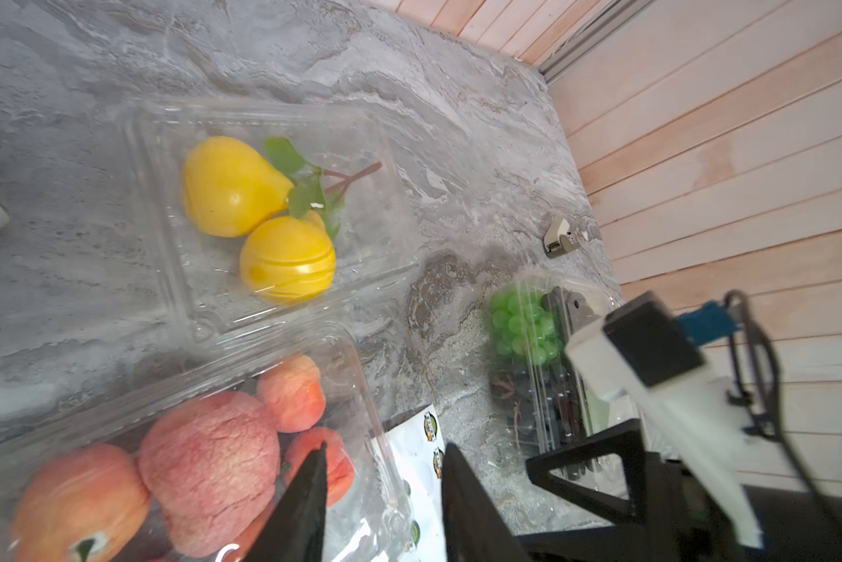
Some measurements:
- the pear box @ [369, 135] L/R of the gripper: Left.
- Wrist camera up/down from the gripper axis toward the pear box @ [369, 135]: Up.
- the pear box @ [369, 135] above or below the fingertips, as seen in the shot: Above.
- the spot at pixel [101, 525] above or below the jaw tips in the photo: Below.
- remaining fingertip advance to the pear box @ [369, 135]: 302 millimeters.
